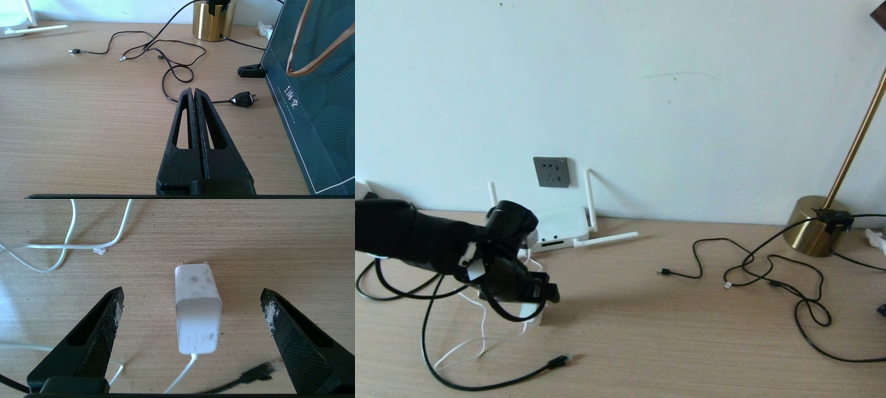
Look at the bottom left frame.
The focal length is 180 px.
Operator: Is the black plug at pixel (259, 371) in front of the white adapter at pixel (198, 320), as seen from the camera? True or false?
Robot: False.
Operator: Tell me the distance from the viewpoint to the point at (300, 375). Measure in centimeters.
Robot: Around 7.6 cm.
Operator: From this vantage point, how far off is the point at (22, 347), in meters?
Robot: Estimated at 0.177 m.
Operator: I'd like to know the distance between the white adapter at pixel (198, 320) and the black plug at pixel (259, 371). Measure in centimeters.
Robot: roughly 12.1 cm
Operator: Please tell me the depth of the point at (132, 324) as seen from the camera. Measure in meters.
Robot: It's about 0.172 m away.
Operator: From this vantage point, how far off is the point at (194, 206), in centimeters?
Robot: I'd estimate 14.2 cm.
